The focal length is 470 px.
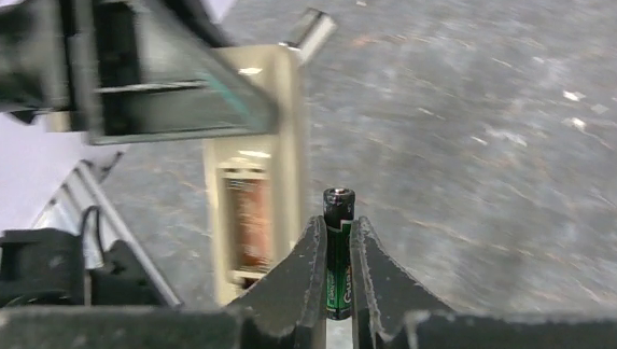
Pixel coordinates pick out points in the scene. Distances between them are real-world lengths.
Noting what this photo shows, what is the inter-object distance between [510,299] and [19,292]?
0.385 meters

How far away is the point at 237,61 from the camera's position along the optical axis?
209mm

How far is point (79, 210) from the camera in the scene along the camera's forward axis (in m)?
0.679

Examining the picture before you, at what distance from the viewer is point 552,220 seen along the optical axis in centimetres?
31.5

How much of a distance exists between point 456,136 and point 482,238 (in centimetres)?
9.3

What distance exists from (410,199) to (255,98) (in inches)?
8.82

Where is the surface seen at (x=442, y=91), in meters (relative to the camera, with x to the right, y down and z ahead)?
(0.121, -0.076, 0.413)

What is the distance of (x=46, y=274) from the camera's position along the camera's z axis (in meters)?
0.418

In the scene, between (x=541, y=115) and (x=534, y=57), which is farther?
(x=534, y=57)

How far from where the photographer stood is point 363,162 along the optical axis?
43.2 centimetres

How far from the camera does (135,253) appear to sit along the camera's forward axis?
563 mm

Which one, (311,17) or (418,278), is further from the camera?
(311,17)

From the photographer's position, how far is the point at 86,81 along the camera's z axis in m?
0.209

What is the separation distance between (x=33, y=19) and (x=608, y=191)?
0.356 meters

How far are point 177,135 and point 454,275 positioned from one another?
23.2cm

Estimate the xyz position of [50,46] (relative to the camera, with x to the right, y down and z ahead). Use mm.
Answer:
(-114, -56, 214)

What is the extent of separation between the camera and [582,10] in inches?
14.38

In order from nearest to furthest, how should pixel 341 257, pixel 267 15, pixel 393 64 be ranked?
pixel 341 257 → pixel 393 64 → pixel 267 15

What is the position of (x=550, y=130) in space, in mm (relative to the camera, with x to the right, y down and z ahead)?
(186, -33, 341)

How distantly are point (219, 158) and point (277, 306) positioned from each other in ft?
0.483

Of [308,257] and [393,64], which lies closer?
[308,257]

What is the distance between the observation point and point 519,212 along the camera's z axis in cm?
33.1

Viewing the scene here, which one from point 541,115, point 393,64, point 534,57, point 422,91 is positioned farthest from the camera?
point 393,64
